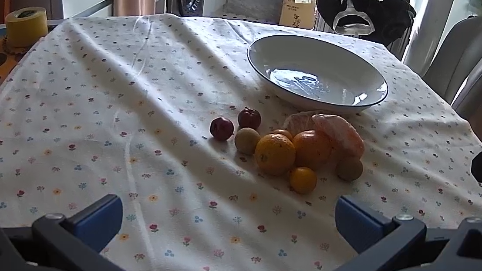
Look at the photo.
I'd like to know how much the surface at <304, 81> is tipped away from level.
1 deg
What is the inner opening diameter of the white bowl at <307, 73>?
194mm
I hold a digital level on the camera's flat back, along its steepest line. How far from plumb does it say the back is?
39 deg
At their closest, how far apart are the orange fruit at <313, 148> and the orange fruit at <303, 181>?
14mm
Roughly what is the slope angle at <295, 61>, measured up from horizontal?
24 deg
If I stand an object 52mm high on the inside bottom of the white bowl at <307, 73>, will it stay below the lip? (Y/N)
N
